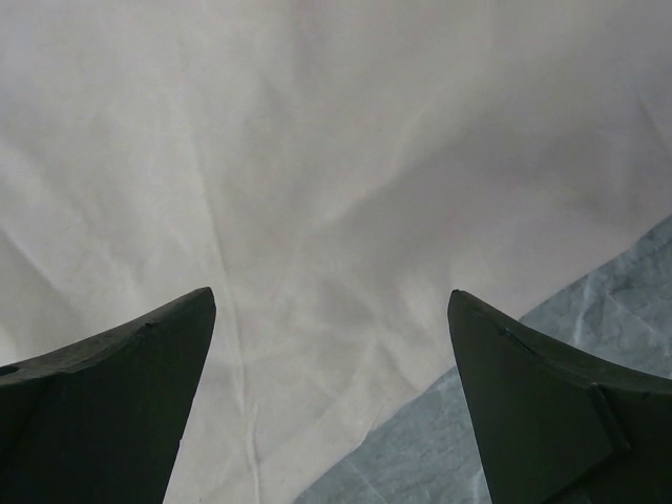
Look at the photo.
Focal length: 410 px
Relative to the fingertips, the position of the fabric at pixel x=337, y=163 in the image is higher.
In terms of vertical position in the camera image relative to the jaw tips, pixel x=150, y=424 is further down.
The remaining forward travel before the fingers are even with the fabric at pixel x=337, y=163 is 78 mm.
